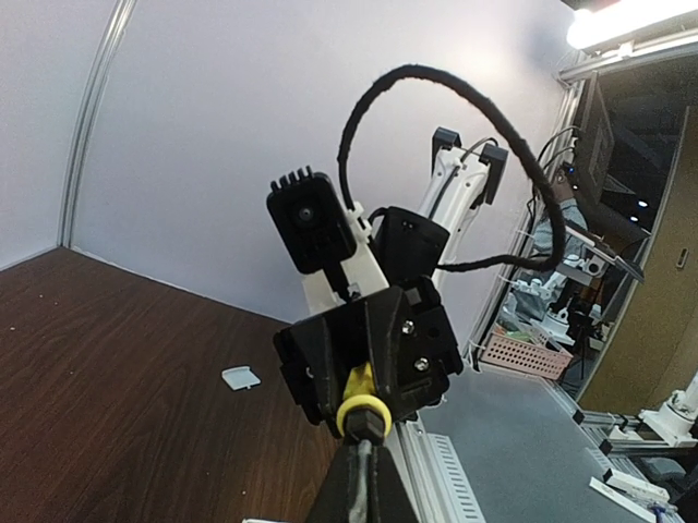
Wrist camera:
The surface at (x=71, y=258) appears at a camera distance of 62 cm.
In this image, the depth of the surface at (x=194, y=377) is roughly 46 cm.
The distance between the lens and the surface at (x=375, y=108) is 69 cm.
